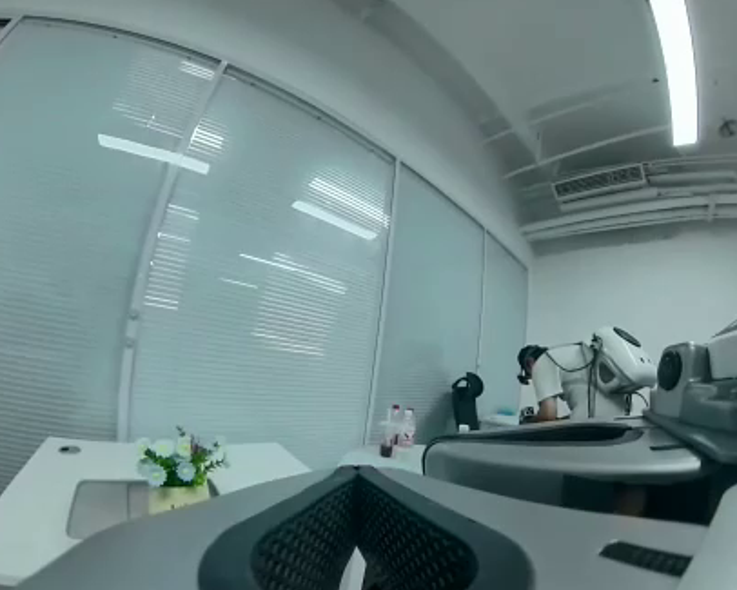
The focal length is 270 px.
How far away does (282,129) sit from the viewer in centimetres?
122.2

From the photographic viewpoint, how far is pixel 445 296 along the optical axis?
1873 mm

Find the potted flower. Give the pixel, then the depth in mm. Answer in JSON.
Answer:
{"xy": [182, 465], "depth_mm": 367}

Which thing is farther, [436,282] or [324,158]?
[436,282]

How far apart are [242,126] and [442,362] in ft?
5.778

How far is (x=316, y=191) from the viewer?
1.308m

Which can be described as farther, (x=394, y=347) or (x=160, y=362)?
(x=394, y=347)

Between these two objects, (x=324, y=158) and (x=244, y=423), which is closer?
(x=244, y=423)

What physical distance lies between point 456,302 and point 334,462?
1.350 meters

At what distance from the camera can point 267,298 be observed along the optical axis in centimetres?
109.9

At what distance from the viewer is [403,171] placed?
174.3 centimetres

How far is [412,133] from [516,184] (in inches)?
74.19

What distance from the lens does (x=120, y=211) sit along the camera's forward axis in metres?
0.760

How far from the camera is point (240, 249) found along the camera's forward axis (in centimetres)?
104.7

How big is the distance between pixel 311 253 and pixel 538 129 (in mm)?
2695

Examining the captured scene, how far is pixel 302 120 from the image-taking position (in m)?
1.299

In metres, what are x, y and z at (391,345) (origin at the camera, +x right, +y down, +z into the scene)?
(0.127, 0.281, 1.497)

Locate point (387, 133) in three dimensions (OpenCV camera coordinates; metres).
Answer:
(0.129, -1.051, 1.679)
